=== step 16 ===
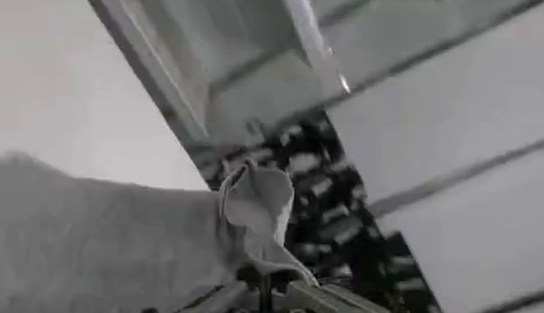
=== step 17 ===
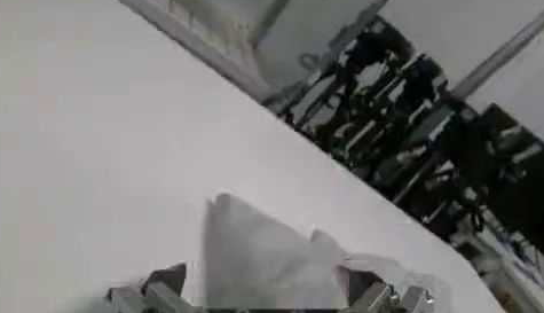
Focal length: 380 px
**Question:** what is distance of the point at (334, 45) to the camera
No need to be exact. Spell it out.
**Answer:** ninety centimetres

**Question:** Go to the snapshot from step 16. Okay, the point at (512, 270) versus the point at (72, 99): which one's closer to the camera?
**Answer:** the point at (72, 99)

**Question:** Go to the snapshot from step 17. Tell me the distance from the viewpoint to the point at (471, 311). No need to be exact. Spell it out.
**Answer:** sixty-five centimetres

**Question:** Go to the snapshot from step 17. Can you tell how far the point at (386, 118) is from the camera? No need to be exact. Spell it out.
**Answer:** one hundred thirty-six centimetres

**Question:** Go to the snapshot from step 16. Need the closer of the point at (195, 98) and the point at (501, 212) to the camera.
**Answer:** the point at (195, 98)

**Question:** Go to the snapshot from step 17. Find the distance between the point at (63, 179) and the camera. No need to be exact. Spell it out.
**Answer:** twenty-two centimetres

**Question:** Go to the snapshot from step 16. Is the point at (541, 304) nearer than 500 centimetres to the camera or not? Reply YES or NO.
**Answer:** YES

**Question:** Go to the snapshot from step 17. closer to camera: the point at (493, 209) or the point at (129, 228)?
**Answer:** the point at (129, 228)

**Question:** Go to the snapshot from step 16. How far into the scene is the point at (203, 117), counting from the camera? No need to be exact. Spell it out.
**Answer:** one hundred nine centimetres

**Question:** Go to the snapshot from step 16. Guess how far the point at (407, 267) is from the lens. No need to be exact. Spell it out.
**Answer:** one hundred ninety-five centimetres

